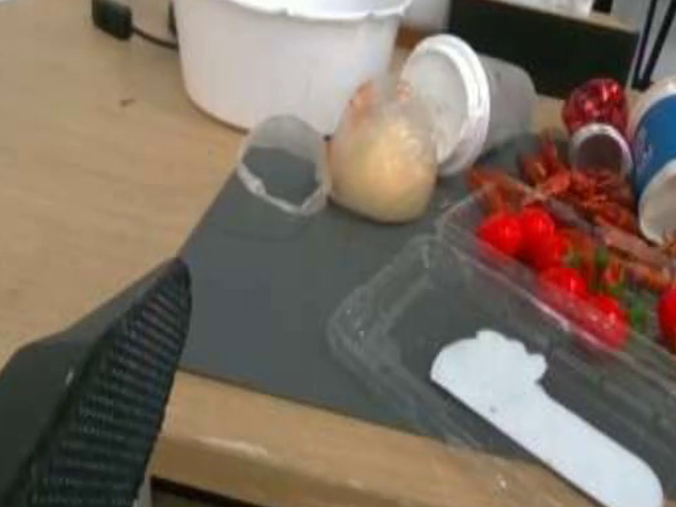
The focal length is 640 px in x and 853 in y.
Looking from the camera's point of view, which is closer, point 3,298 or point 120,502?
point 120,502

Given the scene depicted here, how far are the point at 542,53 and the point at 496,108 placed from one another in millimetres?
242

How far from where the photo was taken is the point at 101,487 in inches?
3.72

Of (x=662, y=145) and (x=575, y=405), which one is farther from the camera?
(x=662, y=145)

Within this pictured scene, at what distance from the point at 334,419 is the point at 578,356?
0.14 m

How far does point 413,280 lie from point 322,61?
7.34 inches

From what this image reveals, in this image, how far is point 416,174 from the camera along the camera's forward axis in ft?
1.44

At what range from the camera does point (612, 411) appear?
1.052 feet

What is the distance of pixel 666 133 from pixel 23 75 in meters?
0.54

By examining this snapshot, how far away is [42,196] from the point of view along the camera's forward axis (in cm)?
42.6

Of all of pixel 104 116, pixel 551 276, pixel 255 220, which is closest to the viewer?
pixel 551 276

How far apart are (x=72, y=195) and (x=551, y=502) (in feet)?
1.06

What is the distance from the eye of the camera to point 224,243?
40.9 centimetres

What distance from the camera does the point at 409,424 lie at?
31.2 cm

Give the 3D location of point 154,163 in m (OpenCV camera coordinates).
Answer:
(-0.131, -0.049, 0.481)

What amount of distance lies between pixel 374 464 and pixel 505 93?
1.043 feet

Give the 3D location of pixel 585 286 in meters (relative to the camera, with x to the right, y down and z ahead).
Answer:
(0.154, 0.016, 0.383)

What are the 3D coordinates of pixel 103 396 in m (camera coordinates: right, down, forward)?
(-0.032, 0.015, 0.094)

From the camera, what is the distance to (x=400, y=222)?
0.46 meters

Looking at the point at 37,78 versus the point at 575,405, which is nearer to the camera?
the point at 575,405

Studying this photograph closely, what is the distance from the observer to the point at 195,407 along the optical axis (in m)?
0.30

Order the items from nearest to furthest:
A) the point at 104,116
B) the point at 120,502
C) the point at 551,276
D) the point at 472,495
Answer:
the point at 120,502 < the point at 472,495 < the point at 551,276 < the point at 104,116

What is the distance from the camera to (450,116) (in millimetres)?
487
